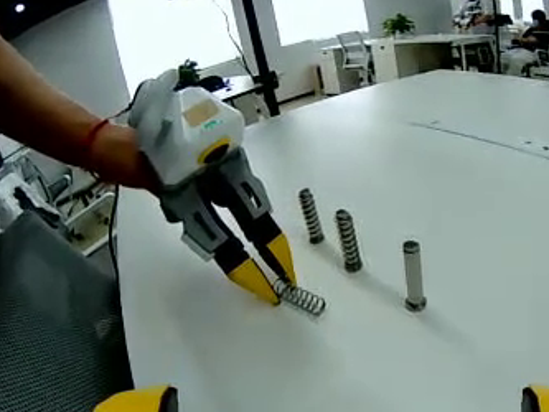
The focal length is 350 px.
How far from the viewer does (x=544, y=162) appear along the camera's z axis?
0.37 meters

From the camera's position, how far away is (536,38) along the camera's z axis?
9.488 feet

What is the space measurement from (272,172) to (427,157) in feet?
0.82

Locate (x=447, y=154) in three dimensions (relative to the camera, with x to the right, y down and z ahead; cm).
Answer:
(25.2, -8.1, 46.7)

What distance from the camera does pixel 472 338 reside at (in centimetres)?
19.7

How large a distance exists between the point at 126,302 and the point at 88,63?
15.179ft

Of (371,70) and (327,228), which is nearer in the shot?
(327,228)

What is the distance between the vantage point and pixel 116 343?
0.33 meters

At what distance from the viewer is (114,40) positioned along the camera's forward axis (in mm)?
3869

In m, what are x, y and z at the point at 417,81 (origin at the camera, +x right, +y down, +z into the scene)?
(0.447, -0.416, 1.014)

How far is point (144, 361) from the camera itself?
0.902 feet

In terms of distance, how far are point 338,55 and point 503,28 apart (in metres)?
2.27

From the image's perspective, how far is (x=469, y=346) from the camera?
19.3 cm

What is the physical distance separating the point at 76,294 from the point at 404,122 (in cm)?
62.8

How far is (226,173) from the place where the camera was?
29.7cm

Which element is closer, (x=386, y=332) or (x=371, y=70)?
(x=386, y=332)

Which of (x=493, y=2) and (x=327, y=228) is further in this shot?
(x=493, y=2)
